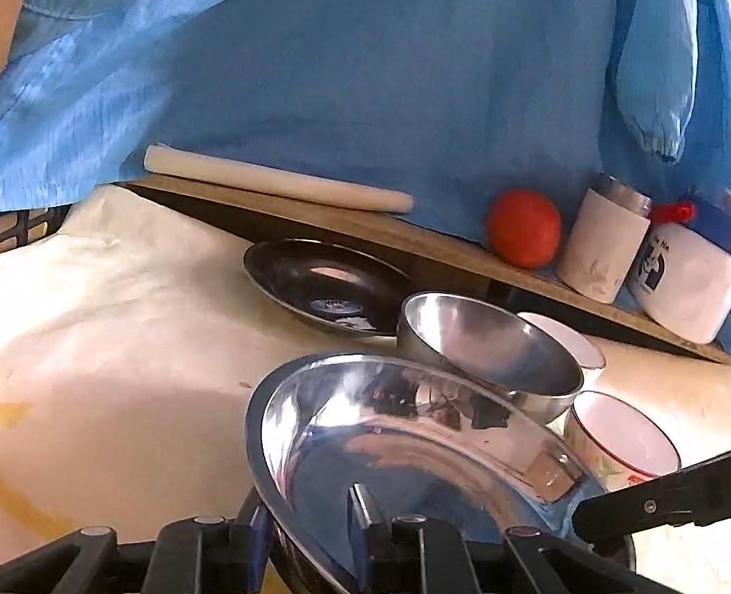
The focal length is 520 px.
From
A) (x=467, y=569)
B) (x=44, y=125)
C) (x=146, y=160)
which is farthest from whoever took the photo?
(x=146, y=160)

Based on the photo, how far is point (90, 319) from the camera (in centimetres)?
26.9

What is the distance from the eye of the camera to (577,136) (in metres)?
0.43

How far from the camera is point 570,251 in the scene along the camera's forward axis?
1.463 ft

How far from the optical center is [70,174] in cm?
31.8

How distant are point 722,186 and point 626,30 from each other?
6.99 inches

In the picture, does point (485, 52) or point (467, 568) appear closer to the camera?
point (467, 568)

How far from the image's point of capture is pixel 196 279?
0.38 m

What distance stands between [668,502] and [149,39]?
0.36 m

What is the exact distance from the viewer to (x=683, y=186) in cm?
46.0

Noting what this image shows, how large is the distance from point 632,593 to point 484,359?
28.4cm

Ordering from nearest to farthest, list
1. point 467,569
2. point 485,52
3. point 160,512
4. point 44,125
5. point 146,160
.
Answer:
point 467,569 → point 160,512 → point 44,125 → point 146,160 → point 485,52

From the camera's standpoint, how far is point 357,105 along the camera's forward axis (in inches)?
17.34

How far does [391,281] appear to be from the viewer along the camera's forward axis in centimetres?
45.7

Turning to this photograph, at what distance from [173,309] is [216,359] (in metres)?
0.07

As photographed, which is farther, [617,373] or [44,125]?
[617,373]

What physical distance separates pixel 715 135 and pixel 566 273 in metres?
0.25

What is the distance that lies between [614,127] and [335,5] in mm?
268

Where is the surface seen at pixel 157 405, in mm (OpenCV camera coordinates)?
(-98, 49, 224)

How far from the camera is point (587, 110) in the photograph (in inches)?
16.29

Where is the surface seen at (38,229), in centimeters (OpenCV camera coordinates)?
(-25.7, -6.3, 35.0)

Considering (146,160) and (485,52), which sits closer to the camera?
(146,160)

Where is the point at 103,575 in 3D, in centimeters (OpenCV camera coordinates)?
(-4.4, 4.6, 7.0)
